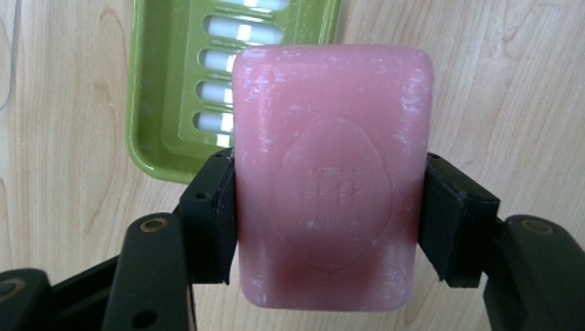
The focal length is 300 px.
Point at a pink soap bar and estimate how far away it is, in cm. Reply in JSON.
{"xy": [331, 101], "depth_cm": 7.0}
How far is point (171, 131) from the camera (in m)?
0.17
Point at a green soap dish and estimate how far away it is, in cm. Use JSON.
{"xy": [192, 33], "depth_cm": 16.1}
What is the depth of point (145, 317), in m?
0.05
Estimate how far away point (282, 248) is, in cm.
7.9
